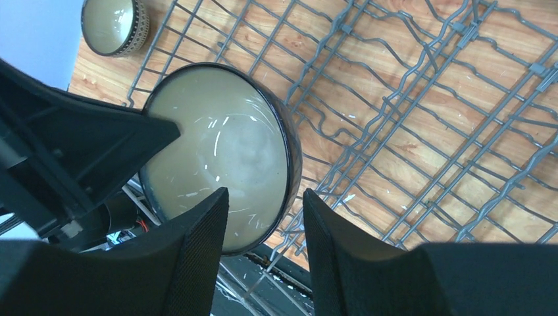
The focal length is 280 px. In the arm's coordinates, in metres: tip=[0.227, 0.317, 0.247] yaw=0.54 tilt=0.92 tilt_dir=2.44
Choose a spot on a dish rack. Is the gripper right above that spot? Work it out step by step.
Dish rack: pixel (365, 88)
Spot straight below the gripper: (341, 169)
Gap right in the picture: about 0.029 m
Gap up in the picture: about 0.098 m
Picture right, in the arm's axes = (cos(yaw), sin(yaw)) = (cos(0.54), sin(0.54)) = (0.858, 0.514)
Picture up, in the arm's axes = (-sin(yaw), cos(yaw)) = (-0.514, 0.858)
Move = gap right * picture right + gap up * picture up = 0.029 * (0.858, 0.514) + 0.098 * (-0.514, 0.858) = (-0.025, 0.099) m
New position = tip + move = (0.227, 0.317) + (-0.025, 0.099) = (0.202, 0.416) m
Distance to move = sqrt((-0.025)^2 + 0.099^2) = 0.102 m
Lined up (within 0.02 m)? 0.102 >= 0.02, so no
